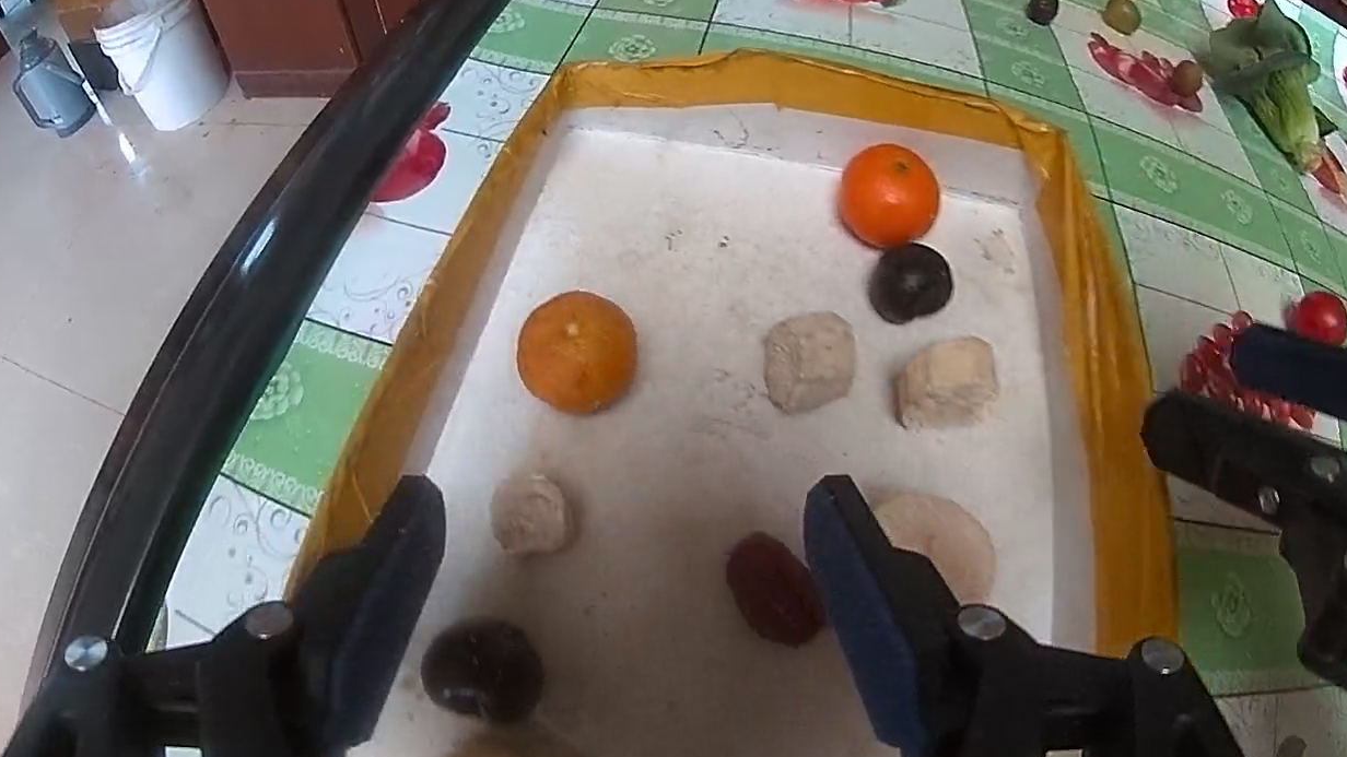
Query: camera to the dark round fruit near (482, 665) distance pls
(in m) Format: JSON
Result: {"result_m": 0.130}
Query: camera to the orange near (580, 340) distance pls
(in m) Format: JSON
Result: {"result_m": 0.169}
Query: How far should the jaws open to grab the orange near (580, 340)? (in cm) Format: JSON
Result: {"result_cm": 3.2}
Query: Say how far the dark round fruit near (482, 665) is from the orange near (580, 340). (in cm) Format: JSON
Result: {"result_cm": 8.3}
